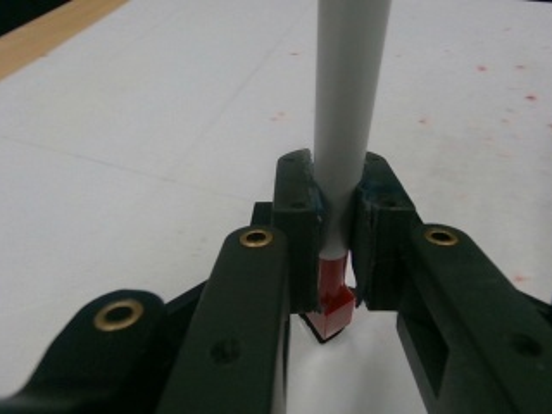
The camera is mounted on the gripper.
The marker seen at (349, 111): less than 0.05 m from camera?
nope

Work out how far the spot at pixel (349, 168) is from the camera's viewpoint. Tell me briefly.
Looks like 0.084 m.

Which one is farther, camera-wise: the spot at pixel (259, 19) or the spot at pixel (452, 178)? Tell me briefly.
I'd go with the spot at pixel (259, 19).

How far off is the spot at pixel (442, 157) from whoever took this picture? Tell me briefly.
The spot at pixel (442, 157) sits about 0.184 m away.

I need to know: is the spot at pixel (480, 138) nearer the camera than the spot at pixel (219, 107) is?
yep

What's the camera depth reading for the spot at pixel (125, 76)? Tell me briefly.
The depth is 0.255 m.

